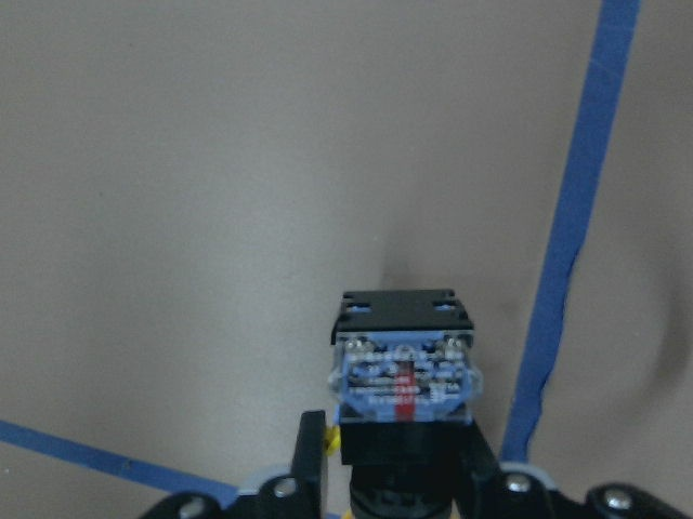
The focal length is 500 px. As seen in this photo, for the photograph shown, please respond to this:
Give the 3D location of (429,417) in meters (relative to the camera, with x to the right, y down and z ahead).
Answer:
(0.020, 0.039, 0.125)

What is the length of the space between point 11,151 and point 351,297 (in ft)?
0.465

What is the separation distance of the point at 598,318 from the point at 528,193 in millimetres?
43

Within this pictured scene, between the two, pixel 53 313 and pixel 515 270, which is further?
pixel 53 313

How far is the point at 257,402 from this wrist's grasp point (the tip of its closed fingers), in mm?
49

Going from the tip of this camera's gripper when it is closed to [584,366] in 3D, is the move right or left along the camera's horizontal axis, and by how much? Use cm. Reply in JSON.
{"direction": "right", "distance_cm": 5.9}

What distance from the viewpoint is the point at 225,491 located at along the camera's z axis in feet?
0.615

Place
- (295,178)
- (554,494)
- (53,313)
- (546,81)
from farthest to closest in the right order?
1. (53,313)
2. (295,178)
3. (546,81)
4. (554,494)

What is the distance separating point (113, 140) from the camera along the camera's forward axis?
175 mm

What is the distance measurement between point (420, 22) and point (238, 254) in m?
0.093

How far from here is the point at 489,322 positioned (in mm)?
157

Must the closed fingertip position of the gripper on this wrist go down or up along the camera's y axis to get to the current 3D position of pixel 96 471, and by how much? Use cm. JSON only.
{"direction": "down", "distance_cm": 2.6}

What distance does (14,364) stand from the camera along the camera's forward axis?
0.657 feet

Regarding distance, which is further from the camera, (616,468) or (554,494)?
(616,468)

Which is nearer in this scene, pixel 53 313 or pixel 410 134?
pixel 410 134

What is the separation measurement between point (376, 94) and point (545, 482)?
11.6 centimetres

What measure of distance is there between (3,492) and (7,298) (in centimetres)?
8.6

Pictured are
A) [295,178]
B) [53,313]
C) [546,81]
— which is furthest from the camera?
[53,313]

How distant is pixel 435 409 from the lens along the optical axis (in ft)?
0.408

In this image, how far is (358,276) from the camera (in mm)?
163

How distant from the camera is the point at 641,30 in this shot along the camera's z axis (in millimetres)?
135

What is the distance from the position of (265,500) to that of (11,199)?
155 mm

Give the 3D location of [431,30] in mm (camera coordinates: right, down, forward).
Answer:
(24, -68, 147)

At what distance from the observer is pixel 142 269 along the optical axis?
18.1 cm

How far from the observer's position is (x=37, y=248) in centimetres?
18.9

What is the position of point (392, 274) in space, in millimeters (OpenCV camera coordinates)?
(14, 4, 161)

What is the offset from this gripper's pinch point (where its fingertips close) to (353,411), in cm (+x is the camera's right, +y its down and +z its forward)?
(-1.1, -2.0, -3.6)
